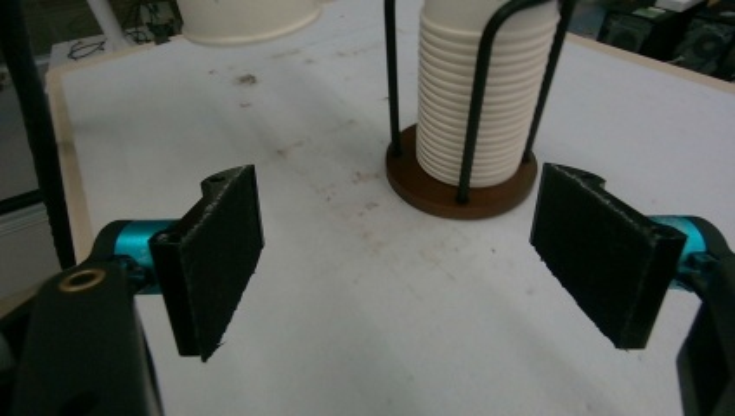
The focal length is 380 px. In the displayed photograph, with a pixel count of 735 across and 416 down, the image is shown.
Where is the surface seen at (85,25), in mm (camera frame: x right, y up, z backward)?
(-1863, 1209, -2479)

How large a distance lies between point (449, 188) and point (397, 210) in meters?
0.037

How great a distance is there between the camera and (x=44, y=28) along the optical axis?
239.4cm

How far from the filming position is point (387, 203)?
0.842 ft

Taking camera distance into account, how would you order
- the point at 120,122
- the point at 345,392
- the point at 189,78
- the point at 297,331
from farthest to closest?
1. the point at 189,78
2. the point at 120,122
3. the point at 297,331
4. the point at 345,392

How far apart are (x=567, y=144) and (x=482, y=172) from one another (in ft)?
0.347

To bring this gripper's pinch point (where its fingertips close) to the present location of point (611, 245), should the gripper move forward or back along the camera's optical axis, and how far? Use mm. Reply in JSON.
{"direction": "back", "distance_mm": 34}

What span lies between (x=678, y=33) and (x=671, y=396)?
176.8 centimetres

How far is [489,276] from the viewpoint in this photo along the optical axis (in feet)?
0.692

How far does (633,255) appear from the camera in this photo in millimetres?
72

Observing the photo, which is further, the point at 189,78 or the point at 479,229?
the point at 189,78

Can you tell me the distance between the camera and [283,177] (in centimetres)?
28.2

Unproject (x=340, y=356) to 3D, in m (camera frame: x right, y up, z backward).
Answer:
(-0.013, -0.072, -0.182)

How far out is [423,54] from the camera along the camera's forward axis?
211 mm

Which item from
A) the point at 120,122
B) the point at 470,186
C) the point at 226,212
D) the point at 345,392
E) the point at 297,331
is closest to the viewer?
the point at 226,212

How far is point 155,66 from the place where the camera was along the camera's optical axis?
0.443 meters

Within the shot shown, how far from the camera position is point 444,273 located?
0.214m

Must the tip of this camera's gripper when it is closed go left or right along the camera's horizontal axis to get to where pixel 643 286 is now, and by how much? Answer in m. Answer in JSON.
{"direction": "right", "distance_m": 0.043}

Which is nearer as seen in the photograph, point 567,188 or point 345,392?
point 567,188

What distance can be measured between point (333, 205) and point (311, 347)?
101 millimetres

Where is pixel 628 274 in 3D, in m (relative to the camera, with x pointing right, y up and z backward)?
(0.051, -0.013, -0.073)

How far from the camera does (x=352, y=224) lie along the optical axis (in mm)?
245

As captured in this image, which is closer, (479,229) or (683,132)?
(479,229)

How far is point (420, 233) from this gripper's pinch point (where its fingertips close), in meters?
0.127

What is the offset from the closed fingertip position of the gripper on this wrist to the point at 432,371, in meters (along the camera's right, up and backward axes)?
(0.022, -0.070, -0.063)

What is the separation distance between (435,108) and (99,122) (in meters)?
0.326

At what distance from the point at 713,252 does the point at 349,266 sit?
0.555 feet
